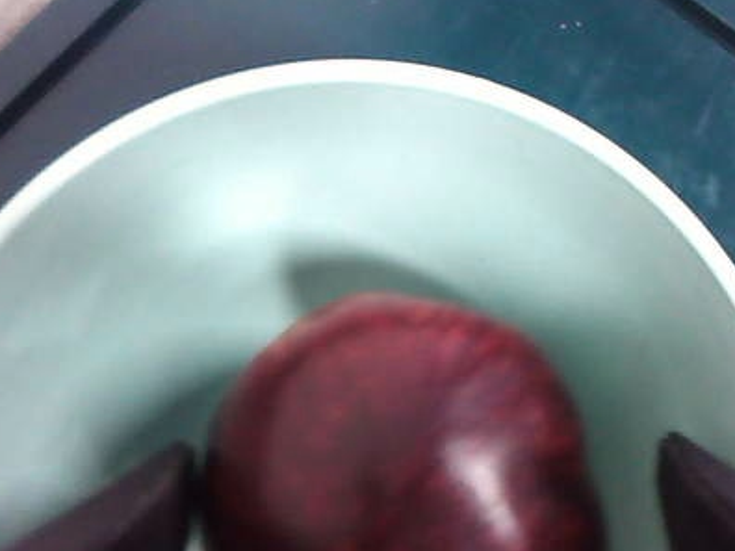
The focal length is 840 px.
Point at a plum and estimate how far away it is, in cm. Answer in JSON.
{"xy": [405, 499], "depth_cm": 10.3}
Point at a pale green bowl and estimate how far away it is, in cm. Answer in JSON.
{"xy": [377, 182], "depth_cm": 14.4}
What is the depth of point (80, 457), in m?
0.141
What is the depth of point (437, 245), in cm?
15.2
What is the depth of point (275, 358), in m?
0.121
